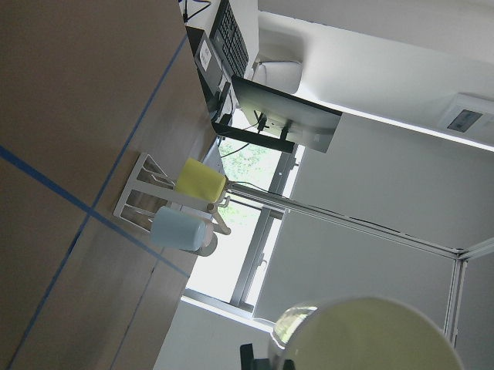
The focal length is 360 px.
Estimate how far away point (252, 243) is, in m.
2.721
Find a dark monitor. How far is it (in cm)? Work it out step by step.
Pixel: (299, 121)
Endpoints: (238, 100), (334, 133)
Span in pixels = √((334 - 238)² + (133 - 100)²) = 102 px
True span ≈ 31.4 cm
Distance = focal length × true span / span in pixels = 360 × 31.4 / 102 = 110.8 cm
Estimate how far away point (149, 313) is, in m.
1.015
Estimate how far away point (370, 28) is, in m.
2.106
